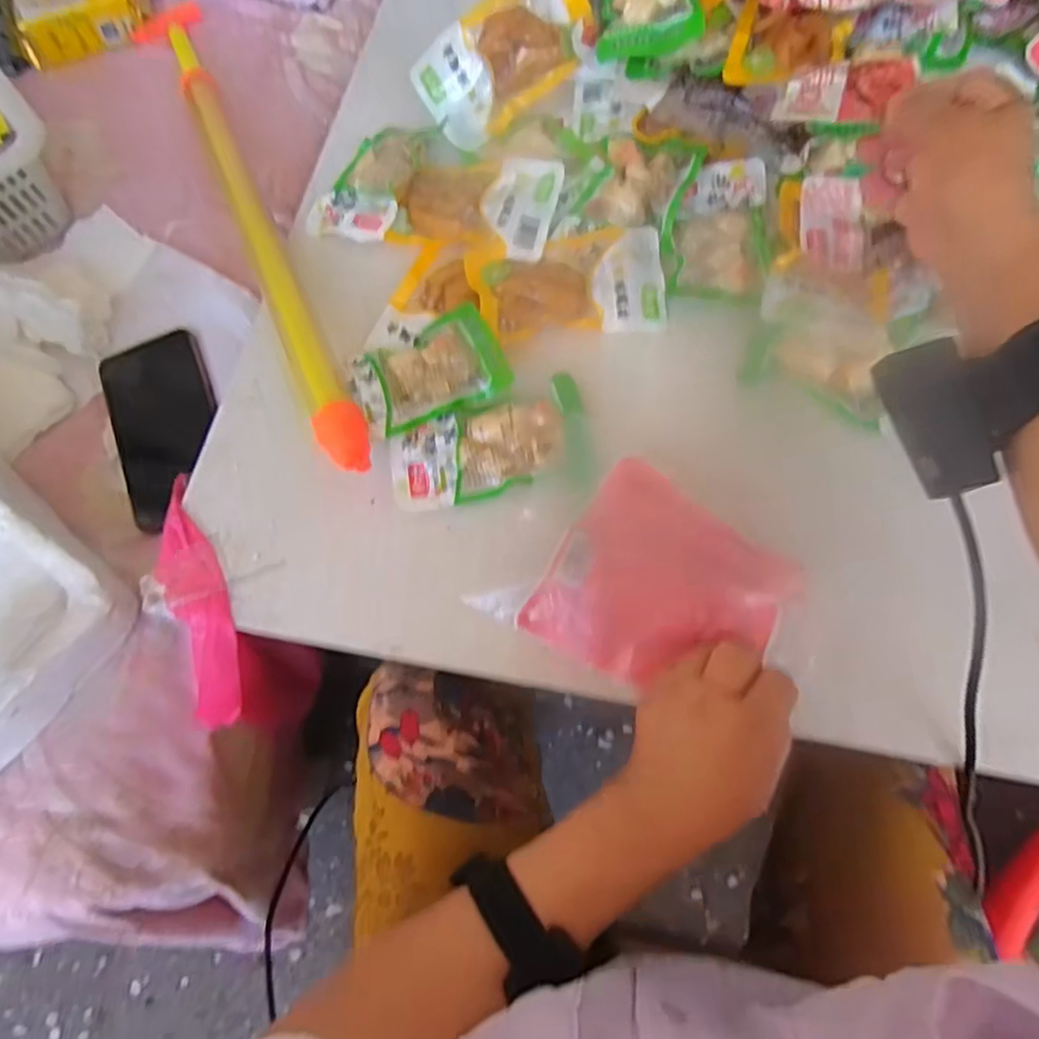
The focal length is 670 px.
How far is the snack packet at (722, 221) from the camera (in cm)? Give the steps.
Edges: (719, 160), (720, 300)
True size ~ 9.9 cm
Size in the image = sqrt((720 - 719)**2 + (300 - 160)**2) = 140 px
Distance = focal length * true size / size in the image = 670 * 9.9 / 140 = 47.4 cm
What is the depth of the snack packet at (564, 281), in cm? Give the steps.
Edges: (477, 300), (663, 272)
True size ~ 13.4 cm
Size in the image = sqrt((663 - 477)**2 + (300 - 272)**2) = 188 px
Distance = focal length * true size / size in the image = 670 * 13.4 / 188 = 47.8 cm
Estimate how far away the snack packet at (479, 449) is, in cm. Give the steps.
Edges: (389, 464), (587, 427)
True size ~ 12.9 cm
Size in the image = sqrt((587 - 389)**2 + (464 - 427)**2) = 201 px
Distance = focal length * true size / size in the image = 670 * 12.9 / 201 = 43.0 cm
